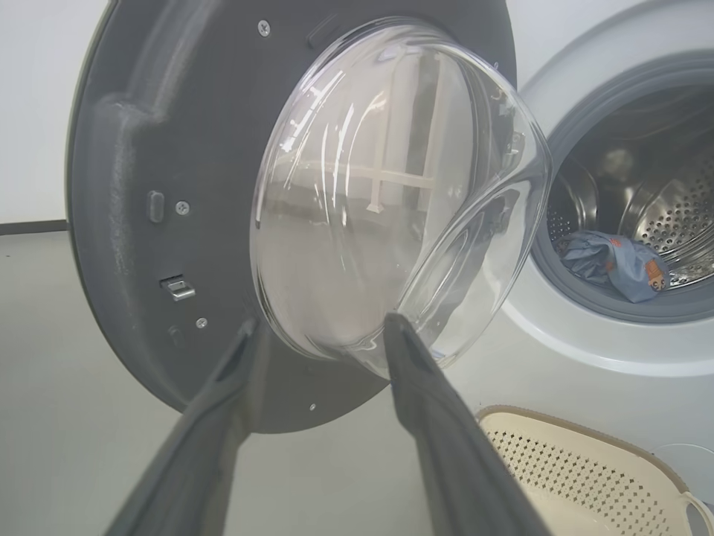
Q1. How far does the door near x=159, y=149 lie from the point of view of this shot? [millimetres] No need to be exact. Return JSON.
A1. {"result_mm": 163}

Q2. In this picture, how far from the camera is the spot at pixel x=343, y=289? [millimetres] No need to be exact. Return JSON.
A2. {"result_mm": 249}

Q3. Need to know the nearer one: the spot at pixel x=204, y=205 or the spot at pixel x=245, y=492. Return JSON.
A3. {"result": "spot at pixel x=204, y=205"}

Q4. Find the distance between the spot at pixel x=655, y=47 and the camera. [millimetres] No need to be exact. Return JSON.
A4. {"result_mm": 380}

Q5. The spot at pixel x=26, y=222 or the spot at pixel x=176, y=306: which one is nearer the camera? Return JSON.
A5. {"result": "spot at pixel x=176, y=306"}

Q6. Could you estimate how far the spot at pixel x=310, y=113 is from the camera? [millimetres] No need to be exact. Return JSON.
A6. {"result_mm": 208}

